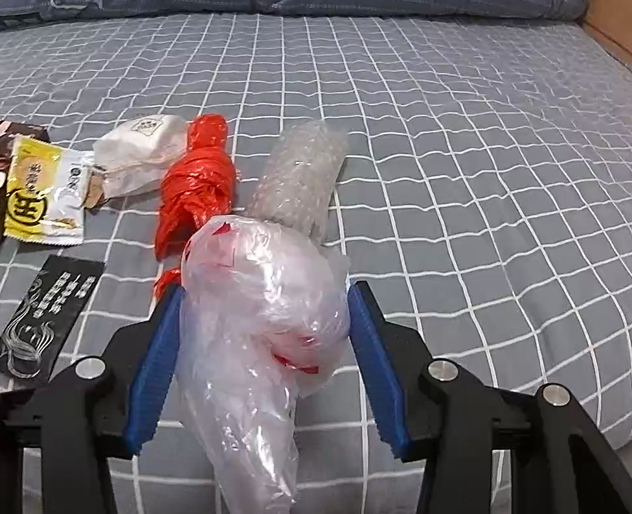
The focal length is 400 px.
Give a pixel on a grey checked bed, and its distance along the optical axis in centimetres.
(487,161), 41.8 centimeters

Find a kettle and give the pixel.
not in this picture

